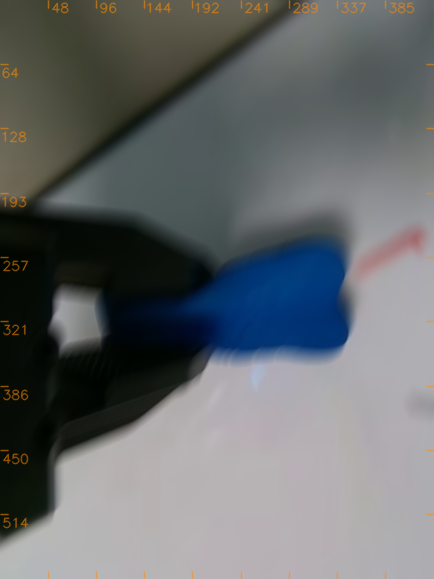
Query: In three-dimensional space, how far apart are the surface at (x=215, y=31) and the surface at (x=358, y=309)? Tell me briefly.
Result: 0.123 m
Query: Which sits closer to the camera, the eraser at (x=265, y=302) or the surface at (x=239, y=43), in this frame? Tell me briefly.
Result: I'd say the eraser at (x=265, y=302).
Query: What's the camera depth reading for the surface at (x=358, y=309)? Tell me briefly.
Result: It's roughly 0.153 m from the lens.
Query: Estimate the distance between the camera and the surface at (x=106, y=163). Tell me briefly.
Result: Maybe 0.184 m.
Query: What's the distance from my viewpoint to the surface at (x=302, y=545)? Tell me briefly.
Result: That's 0.152 m.
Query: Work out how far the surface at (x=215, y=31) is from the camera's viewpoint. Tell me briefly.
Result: Somewhere near 0.170 m.
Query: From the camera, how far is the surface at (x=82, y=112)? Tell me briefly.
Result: I'd estimate 0.180 m.
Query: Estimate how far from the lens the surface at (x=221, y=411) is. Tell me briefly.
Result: I'd say 0.164 m.
